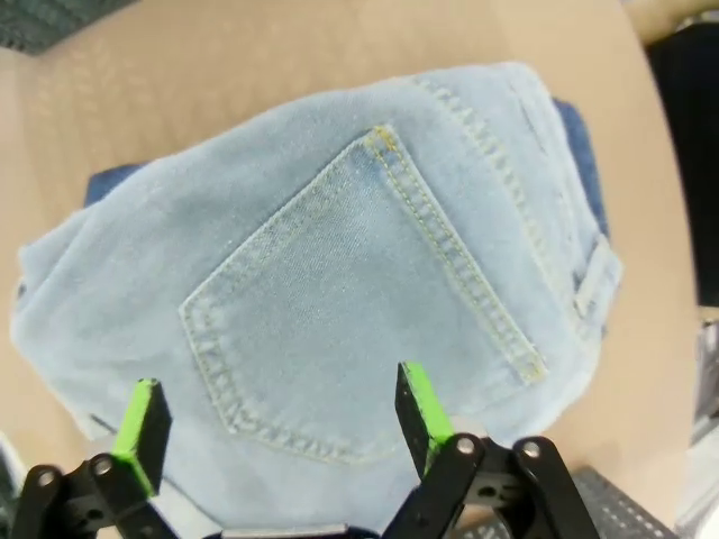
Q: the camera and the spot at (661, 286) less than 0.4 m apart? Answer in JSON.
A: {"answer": true}
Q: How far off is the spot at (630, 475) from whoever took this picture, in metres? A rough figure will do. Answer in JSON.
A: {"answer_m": 0.31}
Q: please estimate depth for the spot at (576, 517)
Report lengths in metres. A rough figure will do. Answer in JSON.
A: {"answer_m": 0.07}
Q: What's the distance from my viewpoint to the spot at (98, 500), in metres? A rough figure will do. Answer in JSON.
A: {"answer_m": 0.07}
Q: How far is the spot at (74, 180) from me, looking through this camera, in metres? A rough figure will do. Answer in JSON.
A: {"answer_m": 0.21}
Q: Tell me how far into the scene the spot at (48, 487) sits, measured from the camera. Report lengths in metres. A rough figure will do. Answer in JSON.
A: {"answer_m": 0.06}
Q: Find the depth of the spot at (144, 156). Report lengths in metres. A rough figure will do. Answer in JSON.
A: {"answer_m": 0.22}
